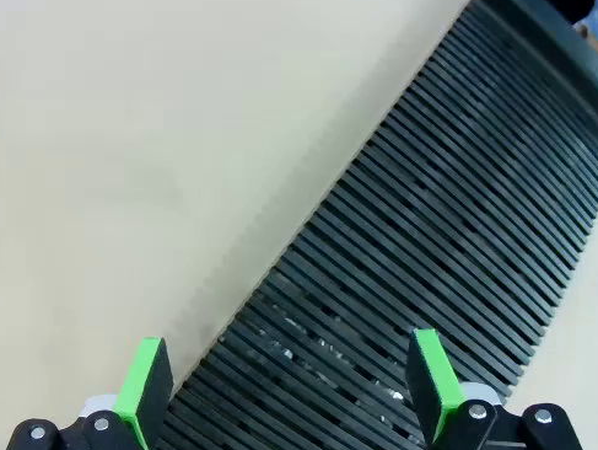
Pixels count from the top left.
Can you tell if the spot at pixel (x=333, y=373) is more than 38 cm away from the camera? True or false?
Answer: false
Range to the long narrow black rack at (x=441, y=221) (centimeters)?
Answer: about 25.9 cm
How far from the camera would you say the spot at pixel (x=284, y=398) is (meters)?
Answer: about 0.228 m
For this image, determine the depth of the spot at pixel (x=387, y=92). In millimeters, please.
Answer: about 292 mm
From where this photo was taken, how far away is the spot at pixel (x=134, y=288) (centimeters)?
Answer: about 24.3 cm
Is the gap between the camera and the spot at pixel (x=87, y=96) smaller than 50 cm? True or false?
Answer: true
